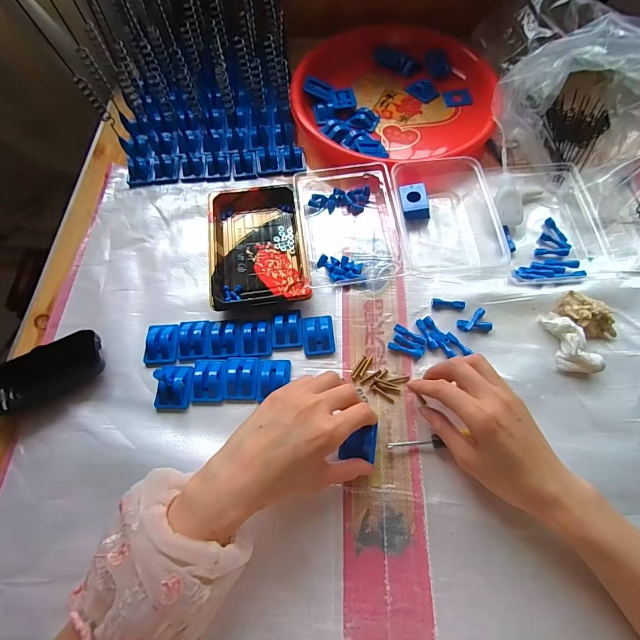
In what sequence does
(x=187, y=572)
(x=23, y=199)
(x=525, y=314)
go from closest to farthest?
(x=187, y=572), (x=525, y=314), (x=23, y=199)

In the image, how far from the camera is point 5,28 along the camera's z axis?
1.911 feet

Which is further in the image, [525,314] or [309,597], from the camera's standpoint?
[525,314]

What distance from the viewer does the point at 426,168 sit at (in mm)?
471

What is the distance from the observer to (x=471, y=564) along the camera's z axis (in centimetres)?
31.7

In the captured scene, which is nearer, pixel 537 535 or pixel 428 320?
pixel 537 535

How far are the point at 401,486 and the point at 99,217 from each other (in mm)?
496

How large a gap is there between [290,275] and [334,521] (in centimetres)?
26.3

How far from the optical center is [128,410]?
381mm

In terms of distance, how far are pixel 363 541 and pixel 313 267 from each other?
291 millimetres

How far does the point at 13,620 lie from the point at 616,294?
0.676m

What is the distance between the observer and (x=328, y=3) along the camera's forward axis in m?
0.610

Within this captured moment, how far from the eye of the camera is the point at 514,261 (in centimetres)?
43.7

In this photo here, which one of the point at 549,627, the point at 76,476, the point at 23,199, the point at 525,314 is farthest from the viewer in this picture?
the point at 23,199

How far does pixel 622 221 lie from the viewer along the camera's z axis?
1.482 ft

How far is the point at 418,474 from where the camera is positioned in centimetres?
34.3

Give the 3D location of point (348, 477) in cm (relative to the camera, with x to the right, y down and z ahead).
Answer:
(2.5, 13.9, 32.0)

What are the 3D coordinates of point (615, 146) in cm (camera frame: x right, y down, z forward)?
(40.5, -23.7, 47.7)

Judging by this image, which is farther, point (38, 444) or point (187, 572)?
point (38, 444)

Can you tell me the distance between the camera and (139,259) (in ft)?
1.506

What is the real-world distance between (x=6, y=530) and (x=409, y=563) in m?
0.363

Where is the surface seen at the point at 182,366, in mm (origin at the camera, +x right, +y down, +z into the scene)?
(-148, 50, 395)

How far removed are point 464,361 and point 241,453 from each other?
21.0 centimetres
